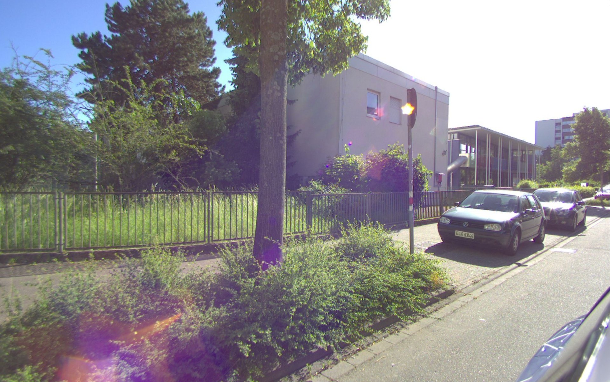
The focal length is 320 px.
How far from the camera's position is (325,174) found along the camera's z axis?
546 inches

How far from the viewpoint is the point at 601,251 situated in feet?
25.2

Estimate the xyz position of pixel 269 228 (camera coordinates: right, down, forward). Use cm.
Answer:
(-78, 97, 779)

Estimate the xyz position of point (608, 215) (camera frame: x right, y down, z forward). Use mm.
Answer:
(16511, 1437, 16908)

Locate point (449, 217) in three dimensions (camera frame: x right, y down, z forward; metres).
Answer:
(3.77, 0.74, 8.01)

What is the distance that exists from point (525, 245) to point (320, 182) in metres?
6.59

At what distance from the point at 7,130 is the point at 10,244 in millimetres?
8521

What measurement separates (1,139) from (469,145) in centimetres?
4564

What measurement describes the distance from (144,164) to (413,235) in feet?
27.0

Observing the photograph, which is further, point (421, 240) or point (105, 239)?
point (421, 240)

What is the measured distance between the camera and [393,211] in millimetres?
11088

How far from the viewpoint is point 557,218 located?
11.3m

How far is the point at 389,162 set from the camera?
11.4m

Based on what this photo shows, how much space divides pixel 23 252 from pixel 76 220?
1432 mm

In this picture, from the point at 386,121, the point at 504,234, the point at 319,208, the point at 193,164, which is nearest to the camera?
the point at 504,234

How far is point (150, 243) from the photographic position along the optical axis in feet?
21.0

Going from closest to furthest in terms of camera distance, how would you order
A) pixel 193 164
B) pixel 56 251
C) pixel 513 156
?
pixel 56 251 → pixel 193 164 → pixel 513 156

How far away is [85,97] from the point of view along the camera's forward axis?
8.60 m

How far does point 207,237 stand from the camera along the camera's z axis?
676 centimetres

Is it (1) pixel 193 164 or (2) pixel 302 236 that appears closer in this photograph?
(2) pixel 302 236

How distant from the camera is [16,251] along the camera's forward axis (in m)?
5.81

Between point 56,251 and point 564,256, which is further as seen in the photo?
point 564,256

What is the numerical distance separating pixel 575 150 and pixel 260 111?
3395cm
